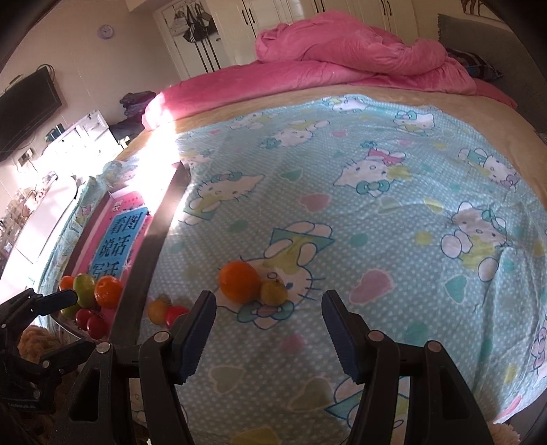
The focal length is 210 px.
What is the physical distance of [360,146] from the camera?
0.949 feet

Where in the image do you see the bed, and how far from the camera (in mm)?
(376,222), 196 mm

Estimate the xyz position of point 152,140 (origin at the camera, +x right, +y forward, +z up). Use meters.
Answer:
(-0.422, 0.621, 0.297)

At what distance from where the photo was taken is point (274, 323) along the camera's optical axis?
0.159 meters

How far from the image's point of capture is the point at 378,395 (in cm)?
4.1

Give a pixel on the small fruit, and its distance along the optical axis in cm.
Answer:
(272,292), 16.7 cm

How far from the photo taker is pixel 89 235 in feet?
0.998

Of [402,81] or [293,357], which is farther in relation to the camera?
[402,81]

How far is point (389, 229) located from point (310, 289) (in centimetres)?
9.7

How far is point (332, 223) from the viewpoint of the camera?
21.1 centimetres

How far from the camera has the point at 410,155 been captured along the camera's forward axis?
0.253 m

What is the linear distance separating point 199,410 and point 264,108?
57.5cm

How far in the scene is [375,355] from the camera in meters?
0.061

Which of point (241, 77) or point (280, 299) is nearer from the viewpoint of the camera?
point (280, 299)

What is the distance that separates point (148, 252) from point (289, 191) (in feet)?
0.621

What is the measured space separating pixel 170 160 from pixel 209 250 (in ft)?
1.012

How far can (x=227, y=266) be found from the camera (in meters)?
0.180

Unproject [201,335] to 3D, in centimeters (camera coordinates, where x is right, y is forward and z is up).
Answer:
(-3.4, 8.5, -5.2)

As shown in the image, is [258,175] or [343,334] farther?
[258,175]

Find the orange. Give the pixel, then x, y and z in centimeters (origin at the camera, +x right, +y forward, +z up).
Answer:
(239, 281), at (-2.8, 16.7, -4.7)
